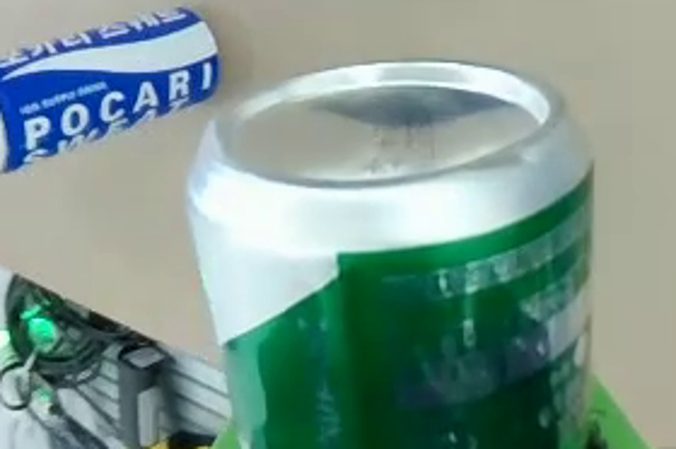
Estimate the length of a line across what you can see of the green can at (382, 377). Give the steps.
Physical size ~ 4.7 cm
Edges: (230, 377), (587, 377)
Apparent size = 587 - 230 = 357 px
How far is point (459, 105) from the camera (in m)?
0.114
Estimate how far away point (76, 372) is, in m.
0.871
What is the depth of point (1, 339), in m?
0.880
